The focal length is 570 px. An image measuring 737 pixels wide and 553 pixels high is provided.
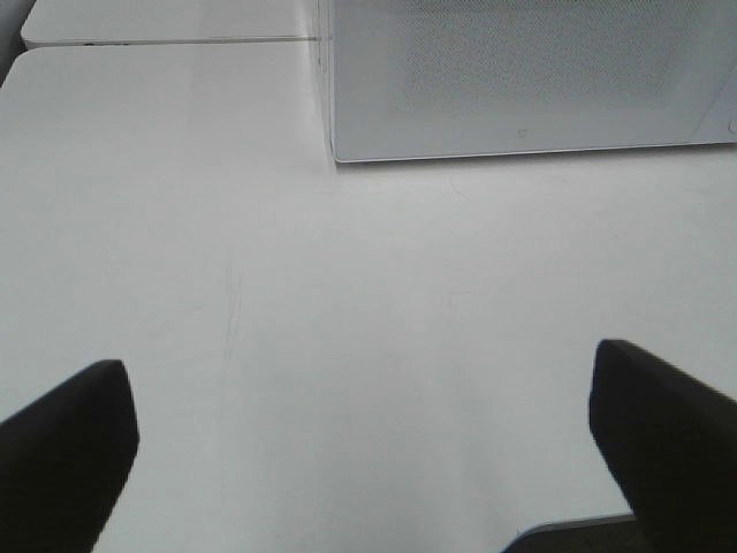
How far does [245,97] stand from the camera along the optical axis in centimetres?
62.5

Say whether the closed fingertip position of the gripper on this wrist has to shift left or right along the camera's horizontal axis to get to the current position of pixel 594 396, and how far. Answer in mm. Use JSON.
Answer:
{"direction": "right", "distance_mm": 48}

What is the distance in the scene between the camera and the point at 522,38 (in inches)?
18.11

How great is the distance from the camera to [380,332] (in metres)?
0.43

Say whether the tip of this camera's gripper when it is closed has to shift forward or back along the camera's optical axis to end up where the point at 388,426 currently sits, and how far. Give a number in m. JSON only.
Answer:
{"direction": "forward", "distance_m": 0.261}

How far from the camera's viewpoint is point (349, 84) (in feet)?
1.54

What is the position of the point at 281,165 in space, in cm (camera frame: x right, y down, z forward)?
(-8.3, -8.4, 55.2)

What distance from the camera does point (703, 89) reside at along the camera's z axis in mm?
521

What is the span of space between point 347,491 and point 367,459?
0.02 metres

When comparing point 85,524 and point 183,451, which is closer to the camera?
point 85,524

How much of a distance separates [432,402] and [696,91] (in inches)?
14.87

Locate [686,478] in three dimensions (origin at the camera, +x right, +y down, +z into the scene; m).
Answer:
(0.051, 0.036, 0.091)

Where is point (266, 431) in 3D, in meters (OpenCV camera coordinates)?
(-0.066, 0.119, 0.378)

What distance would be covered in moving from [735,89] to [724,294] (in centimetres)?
20.0

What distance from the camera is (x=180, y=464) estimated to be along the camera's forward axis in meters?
0.36

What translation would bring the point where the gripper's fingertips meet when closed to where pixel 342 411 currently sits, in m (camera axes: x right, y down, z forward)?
(-0.016, 0.077, 0.267)

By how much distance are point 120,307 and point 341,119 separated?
0.24 metres

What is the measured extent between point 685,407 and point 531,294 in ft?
1.23

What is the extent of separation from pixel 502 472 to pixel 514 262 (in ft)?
0.58

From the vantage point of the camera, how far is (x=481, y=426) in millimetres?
384

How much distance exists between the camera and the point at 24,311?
43.5 cm

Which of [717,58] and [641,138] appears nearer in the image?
[717,58]

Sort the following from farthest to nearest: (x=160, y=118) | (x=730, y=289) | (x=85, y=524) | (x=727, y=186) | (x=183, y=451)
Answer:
(x=160, y=118) > (x=727, y=186) > (x=730, y=289) > (x=183, y=451) > (x=85, y=524)

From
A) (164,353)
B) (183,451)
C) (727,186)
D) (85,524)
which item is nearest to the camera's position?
(85,524)

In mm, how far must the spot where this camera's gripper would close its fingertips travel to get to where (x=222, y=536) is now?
267

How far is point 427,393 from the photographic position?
398mm

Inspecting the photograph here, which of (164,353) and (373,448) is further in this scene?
(164,353)
